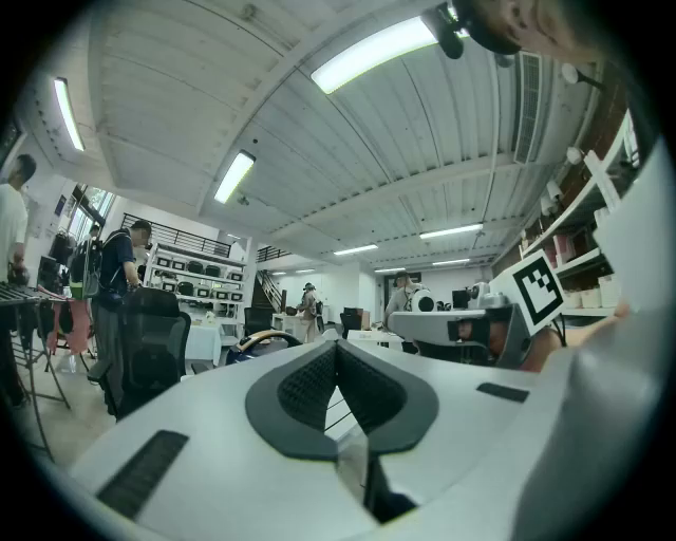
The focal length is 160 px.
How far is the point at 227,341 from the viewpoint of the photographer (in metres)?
2.600

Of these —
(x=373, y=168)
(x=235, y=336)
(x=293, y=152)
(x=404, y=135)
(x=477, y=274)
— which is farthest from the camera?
(x=477, y=274)

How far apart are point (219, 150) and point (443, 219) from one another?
3858 mm

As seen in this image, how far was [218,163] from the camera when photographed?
147.8 cm

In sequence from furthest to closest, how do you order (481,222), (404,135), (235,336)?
1. (235,336)
2. (481,222)
3. (404,135)

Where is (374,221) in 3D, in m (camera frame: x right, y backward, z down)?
(0.789, -3.184, -0.910)

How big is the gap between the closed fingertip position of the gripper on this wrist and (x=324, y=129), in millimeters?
1914

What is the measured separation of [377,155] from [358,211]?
4.182ft

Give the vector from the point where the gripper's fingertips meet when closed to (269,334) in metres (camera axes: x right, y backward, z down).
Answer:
(-0.200, -0.310, 0.147)

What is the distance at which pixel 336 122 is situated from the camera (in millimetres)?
1260

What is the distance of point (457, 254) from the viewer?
447.3 cm

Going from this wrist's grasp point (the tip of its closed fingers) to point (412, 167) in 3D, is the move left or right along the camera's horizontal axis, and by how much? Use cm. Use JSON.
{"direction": "right", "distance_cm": 97.6}

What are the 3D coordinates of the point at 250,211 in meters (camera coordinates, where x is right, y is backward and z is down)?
(-1.724, -2.912, -1.081)

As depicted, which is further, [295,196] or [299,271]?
[299,271]

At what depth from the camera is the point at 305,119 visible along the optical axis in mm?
1232

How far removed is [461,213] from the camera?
256.4cm

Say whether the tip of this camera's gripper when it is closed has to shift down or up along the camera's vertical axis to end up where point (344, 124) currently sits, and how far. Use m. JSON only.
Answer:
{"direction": "up", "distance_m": 1.464}

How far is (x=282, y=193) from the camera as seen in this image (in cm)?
240.8

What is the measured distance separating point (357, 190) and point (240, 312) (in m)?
3.349

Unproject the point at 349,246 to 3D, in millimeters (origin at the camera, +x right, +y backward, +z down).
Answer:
(375, -4634, -546)

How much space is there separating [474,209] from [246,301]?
496.3cm

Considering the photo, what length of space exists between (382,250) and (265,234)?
134.22 inches

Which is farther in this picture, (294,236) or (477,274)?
(477,274)

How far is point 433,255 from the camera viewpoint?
483.8cm

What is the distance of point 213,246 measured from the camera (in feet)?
21.675

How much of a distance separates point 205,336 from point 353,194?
2.984m
